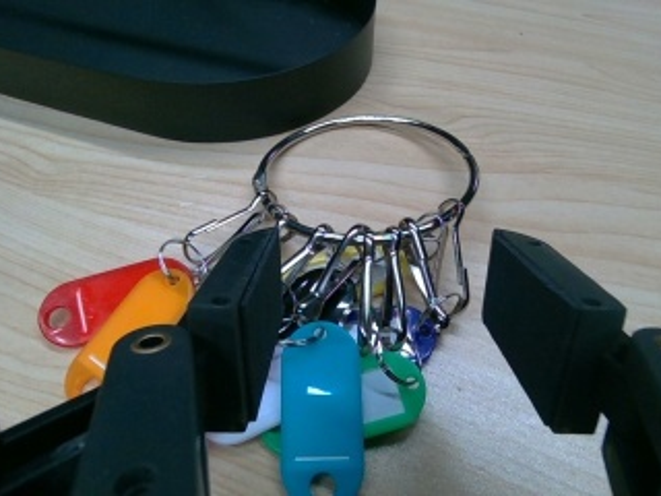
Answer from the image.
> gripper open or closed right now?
It's open, with a clear gap between the fingers.
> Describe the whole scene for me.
A large silver ring holding metal clips and colored plastic tags, including red, orange, teal and green ones, lies on a light wood-grain surface. Black gripper fingers come in from the left and right in the foreground. Part of a dark container with a rounded corner is visible at the top left.
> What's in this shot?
A bunch of colorful plastic key tags clipped to a large metal ring on a light wood-grain surface, seen between two black gripper fingers.
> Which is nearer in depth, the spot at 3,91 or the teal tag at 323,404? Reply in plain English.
It looks like the teal tag at 323,404 is nearer.
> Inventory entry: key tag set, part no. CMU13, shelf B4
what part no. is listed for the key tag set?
The part number listed is CMU13.
